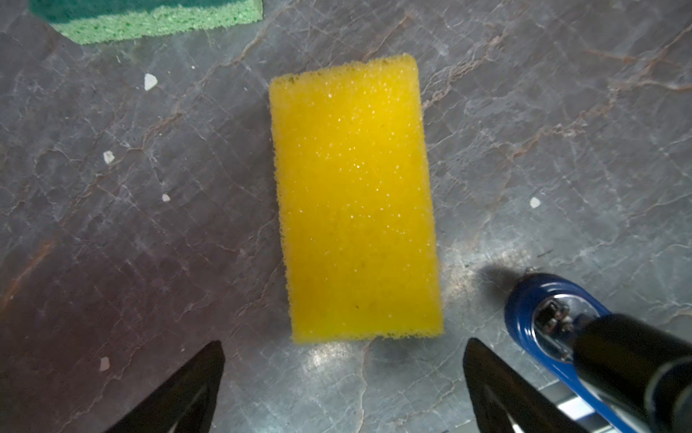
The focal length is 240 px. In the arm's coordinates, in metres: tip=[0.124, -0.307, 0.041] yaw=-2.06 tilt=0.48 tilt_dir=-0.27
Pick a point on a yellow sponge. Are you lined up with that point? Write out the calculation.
Yellow sponge: pixel (355, 199)
Where the gripper would land: (345, 332)
Error right in the image ≈ 0.005 m
Error up in the image ≈ 0.057 m
Image right, in the arm's axes = (cos(yaw), sin(yaw)) = (cos(-2.06), sin(-2.06)) = (-0.470, -0.883)
Image up, in the arm's axes = (-sin(yaw), cos(yaw)) = (0.883, -0.470)
Move = error right × image right + error up × image up = 0.005 × (-0.470, -0.883) + 0.057 × (0.883, -0.470) = (0.048, -0.031) m
Target = tip + move = (0.124, -0.307) + (0.048, -0.031) = (0.172, -0.338) m
Distance to move = √(0.048² + (-0.031)²) = 0.057 m
Lined up (within 0.02 m)? 0.057 ≥ 0.02, so no
